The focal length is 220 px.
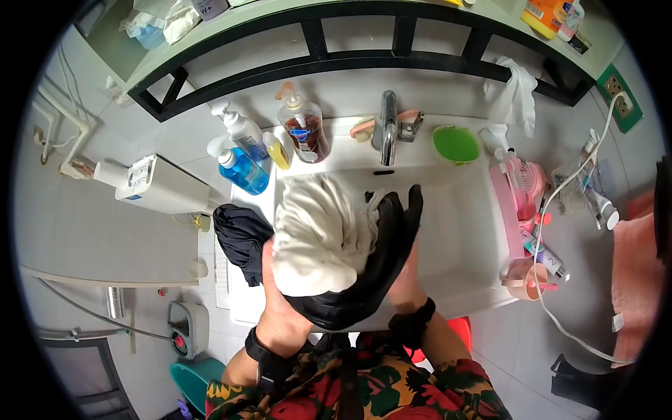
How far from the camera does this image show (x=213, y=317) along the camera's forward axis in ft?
4.043

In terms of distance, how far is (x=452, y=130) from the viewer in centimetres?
47.7

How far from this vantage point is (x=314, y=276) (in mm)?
148

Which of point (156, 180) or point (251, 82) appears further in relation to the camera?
point (156, 180)

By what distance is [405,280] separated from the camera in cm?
33.8

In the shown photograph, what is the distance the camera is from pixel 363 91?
427 millimetres

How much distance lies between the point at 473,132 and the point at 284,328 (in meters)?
0.600

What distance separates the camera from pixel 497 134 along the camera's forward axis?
1.546 ft

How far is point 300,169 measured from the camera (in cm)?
50.7

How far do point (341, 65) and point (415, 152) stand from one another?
0.322 meters

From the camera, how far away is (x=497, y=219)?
43.7cm

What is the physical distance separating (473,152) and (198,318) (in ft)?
6.327

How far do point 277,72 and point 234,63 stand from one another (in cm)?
25.5

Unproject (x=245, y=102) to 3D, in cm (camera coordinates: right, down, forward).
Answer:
(-22.0, -24.0, 40.5)

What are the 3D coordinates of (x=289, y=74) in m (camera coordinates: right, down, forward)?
(-0.067, -0.169, 0.225)

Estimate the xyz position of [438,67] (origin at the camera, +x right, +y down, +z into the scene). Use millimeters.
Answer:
(122, -182, 212)

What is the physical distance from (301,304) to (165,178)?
747 mm

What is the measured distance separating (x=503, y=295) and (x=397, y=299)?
1.106ft

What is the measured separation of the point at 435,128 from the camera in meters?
0.482
